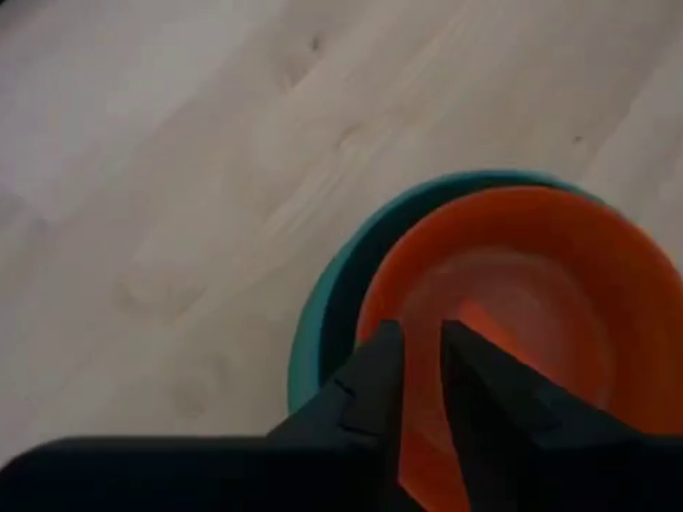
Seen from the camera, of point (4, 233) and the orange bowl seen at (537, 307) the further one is point (4, 233).
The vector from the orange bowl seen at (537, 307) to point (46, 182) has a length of 272 millimeters.
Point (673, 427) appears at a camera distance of 155 millimeters.
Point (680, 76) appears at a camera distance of 290 millimeters.
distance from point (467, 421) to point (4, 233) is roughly 283 millimeters
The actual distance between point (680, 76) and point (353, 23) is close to 223 millimeters.
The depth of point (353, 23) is 299 millimeters.
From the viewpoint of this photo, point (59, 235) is 269 millimeters away.
